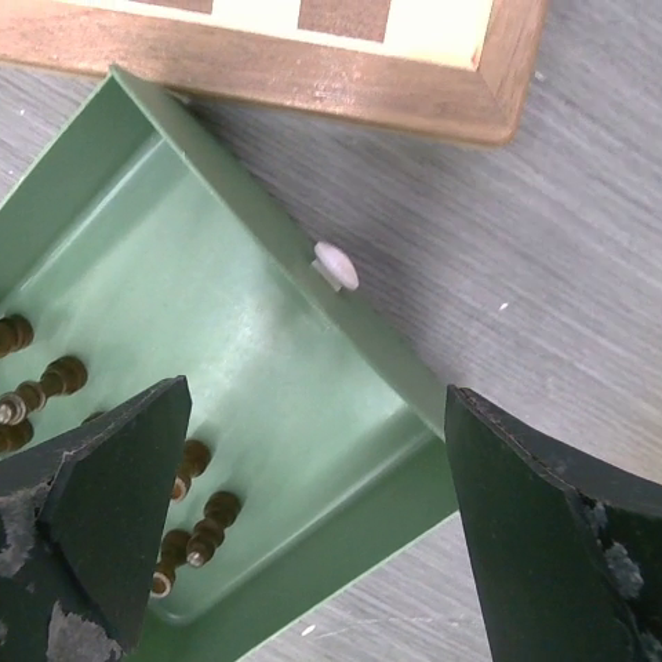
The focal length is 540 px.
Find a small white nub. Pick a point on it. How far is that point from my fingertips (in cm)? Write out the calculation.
Where the fingertips would meet: pixel (313, 395), depth ~ 14.9 cm
Small white nub: pixel (331, 262), depth ~ 19.0 cm
Forward = object depth - fingertip depth = 19.0 - 14.9 = 4.1 cm
Right of the fingertips ~ 0.6 cm
Down from the fingertips ~ -4.2 cm
Total distance = sqrt(forward**2 + right**2 + down**2) = sqrt(4.1**2 + 0.6**2 + (-4.2)**2) = 5.9 cm
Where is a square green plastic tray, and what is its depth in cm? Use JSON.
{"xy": [151, 265], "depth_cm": 23.6}
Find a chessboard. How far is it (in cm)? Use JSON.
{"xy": [439, 69], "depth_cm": 18.6}
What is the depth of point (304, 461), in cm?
25.5
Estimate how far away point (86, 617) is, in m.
0.088
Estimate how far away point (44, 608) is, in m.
0.075
